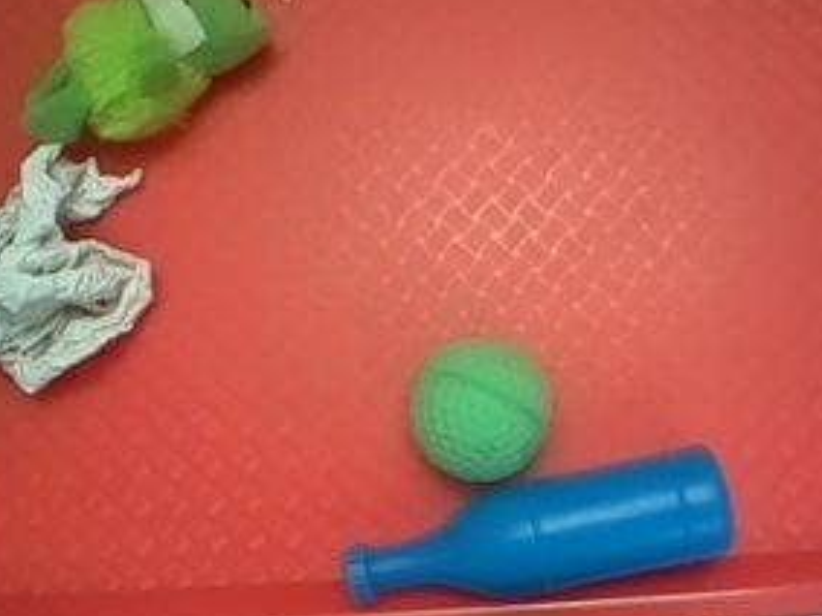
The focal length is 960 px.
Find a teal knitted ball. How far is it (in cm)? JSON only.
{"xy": [483, 408], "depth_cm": 27.0}
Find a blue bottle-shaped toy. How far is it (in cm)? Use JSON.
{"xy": [547, 527], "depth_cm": 26.5}
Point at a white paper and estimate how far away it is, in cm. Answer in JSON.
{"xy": [30, 277], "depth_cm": 27.5}
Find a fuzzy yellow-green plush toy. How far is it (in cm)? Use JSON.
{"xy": [149, 50], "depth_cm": 27.2}
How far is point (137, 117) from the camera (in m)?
0.280
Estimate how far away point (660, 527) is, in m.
0.266
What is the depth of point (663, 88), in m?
0.300
